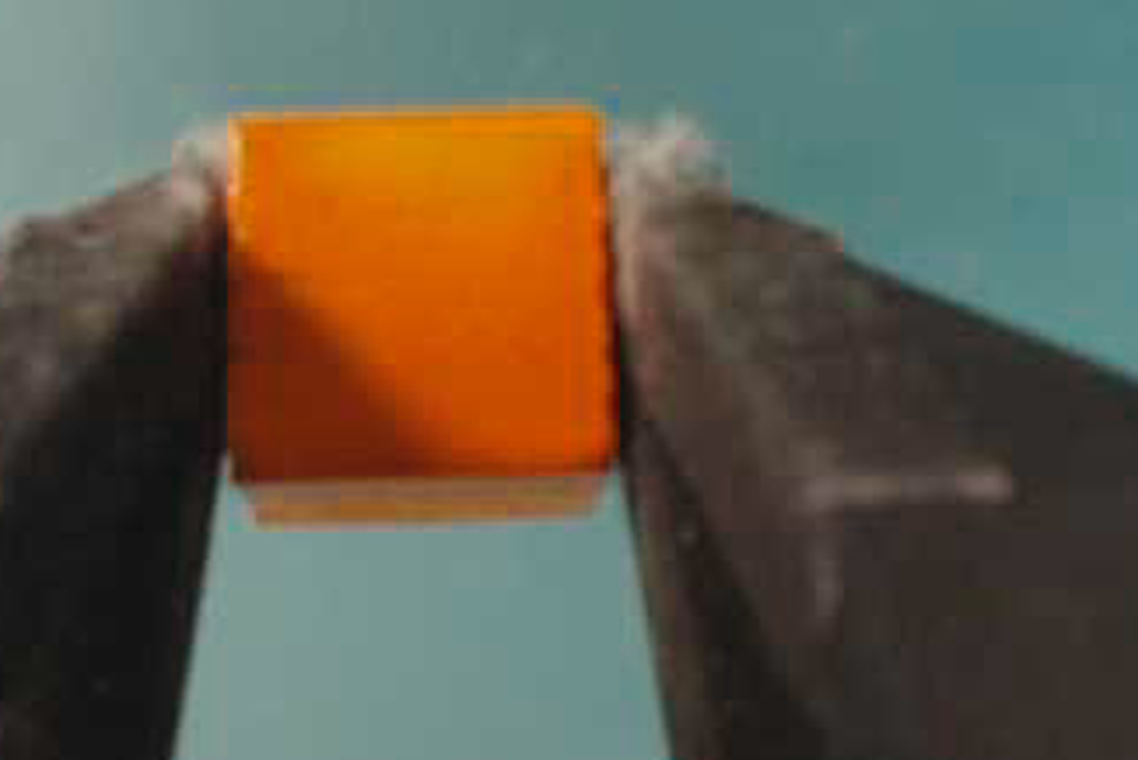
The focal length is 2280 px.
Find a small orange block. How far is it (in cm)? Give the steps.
Location: (418, 278)
Endpoints: (232, 315), (607, 315)
Size in the image = 607 - 232 = 375 px
Real size ≈ 2.5 cm
Depth = focal length · real size / size in the image = 2280 · 2.5 / 375 = 15.2 cm
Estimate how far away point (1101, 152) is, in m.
0.314
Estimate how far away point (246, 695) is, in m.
0.305
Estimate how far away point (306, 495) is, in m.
0.156
